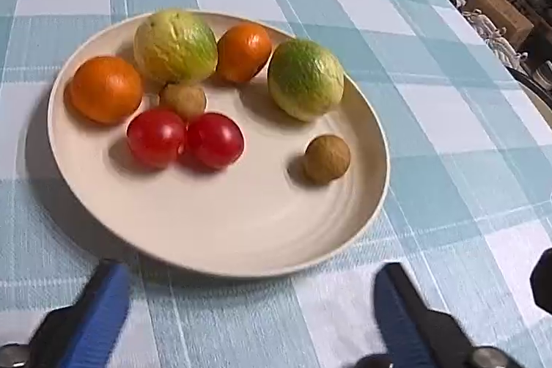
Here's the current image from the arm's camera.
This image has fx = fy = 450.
Is the round red tomato near <212, 138> narrow enough to go between the gripper's fingers at their full opening of 0.7 inches?
[A] Yes [B] No
B
in the photo, does the round red tomato near <212, 138> have to go down or up to get to the cream plate near <245, 221>?
[A] down [B] up
A
